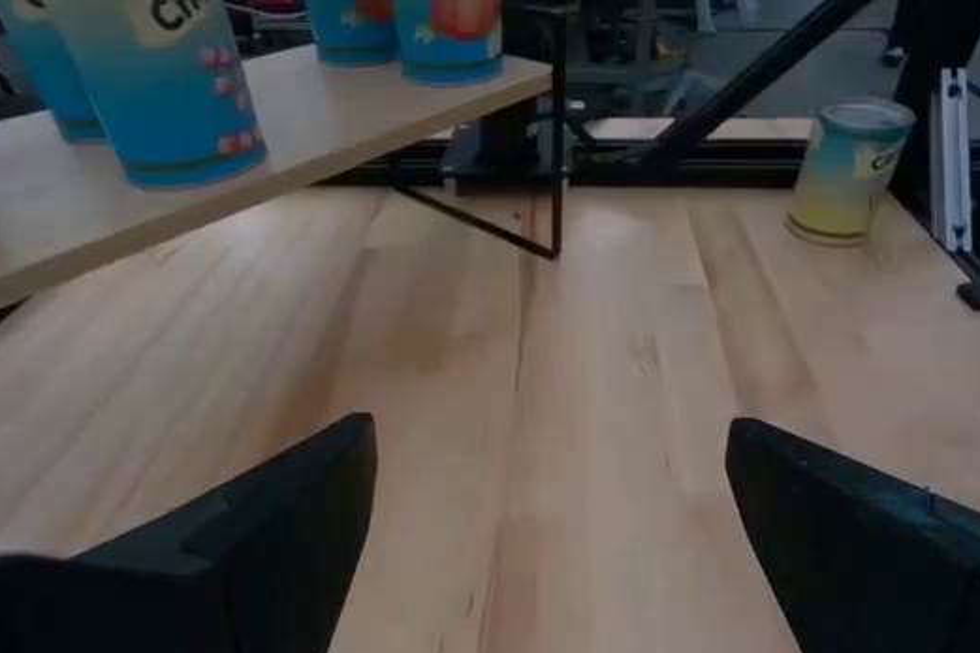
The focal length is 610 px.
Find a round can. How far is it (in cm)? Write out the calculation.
Pixel: (864, 125)
Opposite edges: (807, 154), (886, 186)
Span in the image = sqrt((886 - 807)^2 + (186 - 154)^2) = 85 px
Real span: about 6.3 cm
Depth = focal length * real span / span in the image = 610 * 6.3 / 85 = 45.2 cm
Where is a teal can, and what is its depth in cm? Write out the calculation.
Pixel: (153, 47)
Opposite edges: (94, 102), (240, 57)
Span in the image = sqrt((240 - 94)^2 + (102 - 57)^2) = 153 px
Real span: about 6.2 cm
Depth = focal length * real span / span in the image = 610 * 6.2 / 153 = 24.7 cm
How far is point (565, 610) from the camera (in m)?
0.27
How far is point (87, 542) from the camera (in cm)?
30.3
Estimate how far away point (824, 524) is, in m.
0.08
